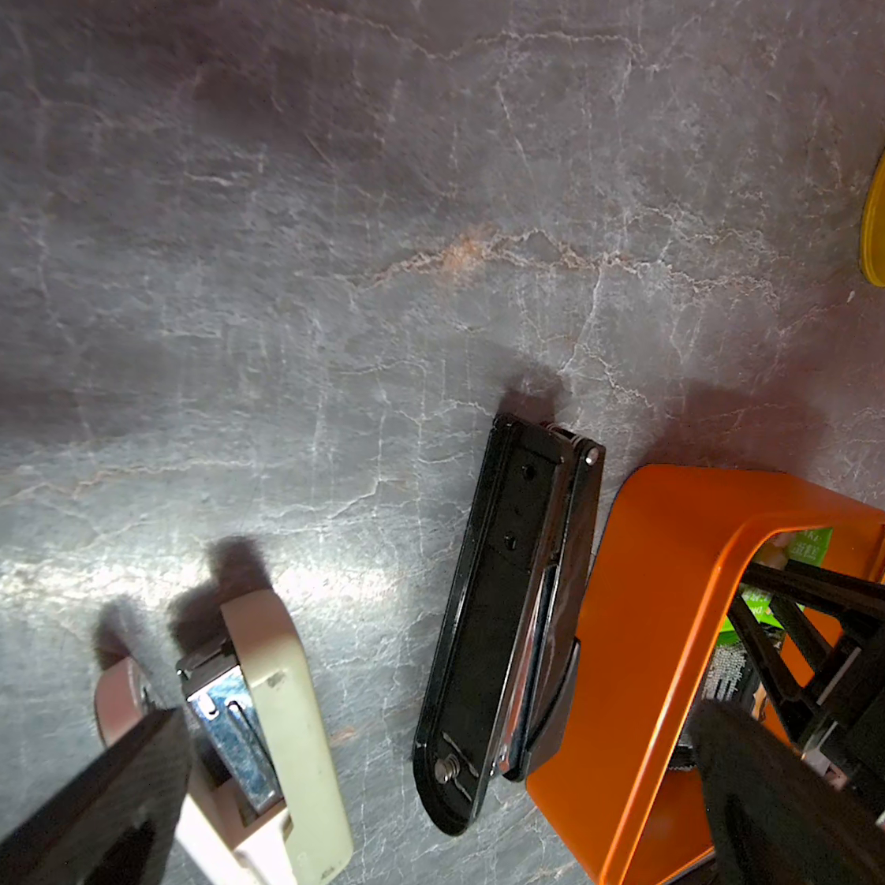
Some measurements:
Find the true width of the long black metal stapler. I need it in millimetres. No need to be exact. 58
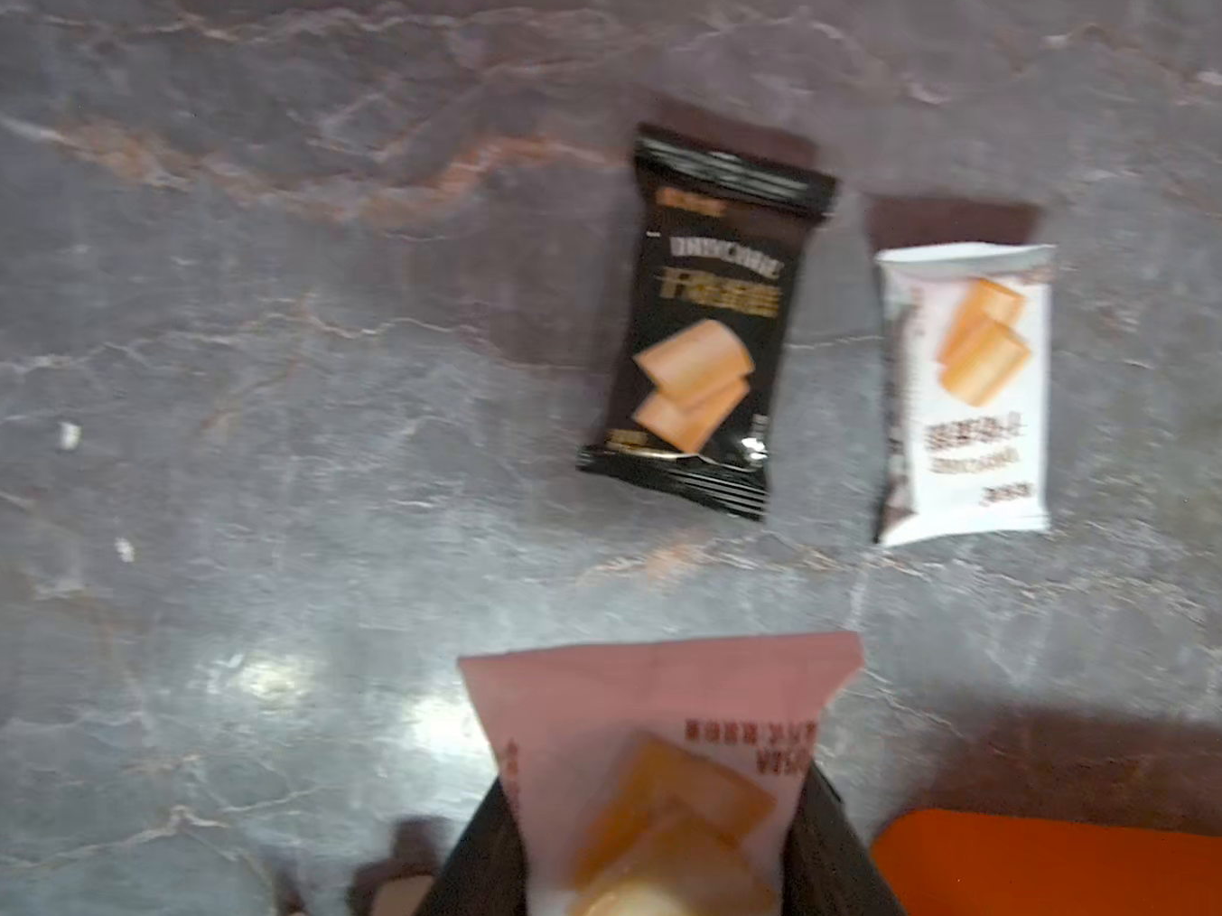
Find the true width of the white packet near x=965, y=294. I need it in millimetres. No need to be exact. 46
